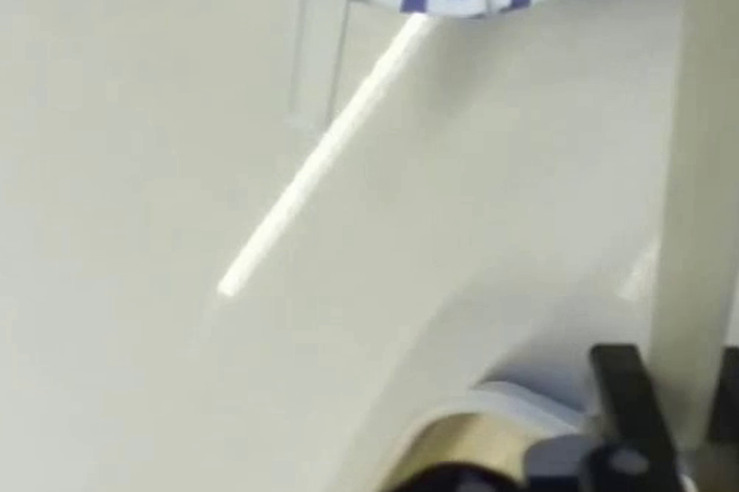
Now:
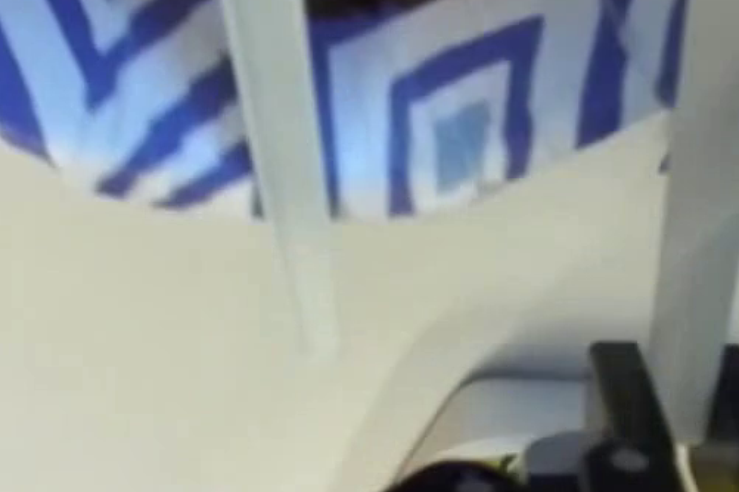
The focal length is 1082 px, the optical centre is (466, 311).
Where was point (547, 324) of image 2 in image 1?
[573, 331]
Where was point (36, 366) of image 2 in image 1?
[94, 225]
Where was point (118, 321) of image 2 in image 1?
[179, 194]
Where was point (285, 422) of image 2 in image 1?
[300, 380]
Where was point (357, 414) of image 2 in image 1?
[370, 394]
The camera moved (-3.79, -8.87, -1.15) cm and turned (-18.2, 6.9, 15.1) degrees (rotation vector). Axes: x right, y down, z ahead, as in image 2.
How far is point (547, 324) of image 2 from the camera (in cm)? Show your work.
Match in image 1: (573, 331)
Lens distortion: small
With the camera's turn undone = (573, 331) rotated by (18.2, -6.9, -15.1) degrees = (400, -31)
Disparity in y = -31 - 324 = -355 px
Pixels from centre = -31 - 311 = -342 px
Depth = (focal length * move down - pixels from centre * move ahead) / disparity = (1082 * (-8.87) - (-342) * (-1.15)) / (-355) = (-9597.34 - 393.3) / (-355) = -9990.64 / (-355) = 28.1 cm
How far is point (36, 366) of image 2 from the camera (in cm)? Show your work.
Match in image 1: (94, 225)
Lens distortion: small
With the camera's turn undone = (94, 225) rotated by (18.2, -6.9, -15.1) degrees = (-149, -18)
Disparity in y = -18 - 366 = -384 px
Pixels from centre = -18 - 311 = -329 px
Depth = (focal length * move down - pixels from centre * move ahead) / disparity = (1082 * (-8.87) - (-329) * (-1.15)) / (-384) = (-9597.34 - 378.35) / (-384) = -9975.69 / (-384) = 26.0 cm
